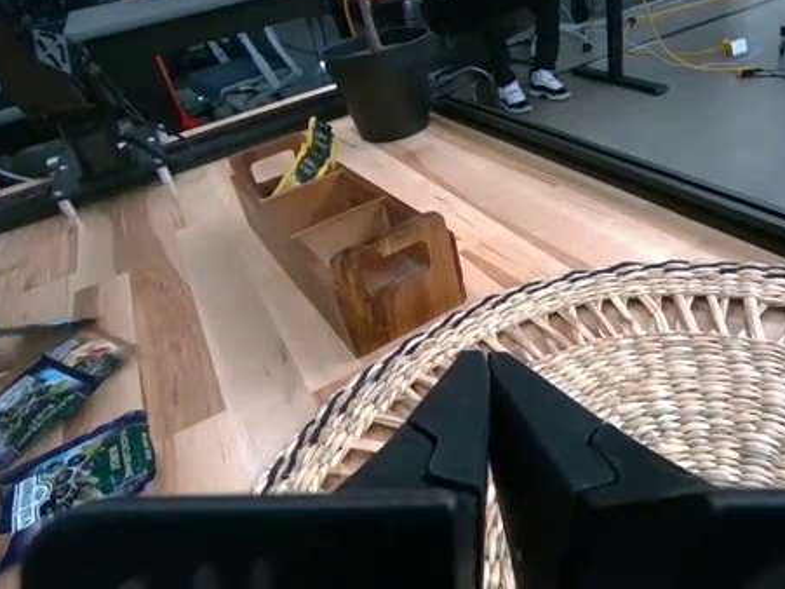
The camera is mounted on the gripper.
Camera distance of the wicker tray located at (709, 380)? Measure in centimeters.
26.0
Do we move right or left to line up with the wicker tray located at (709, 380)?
right
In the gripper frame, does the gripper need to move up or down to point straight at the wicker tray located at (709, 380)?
down
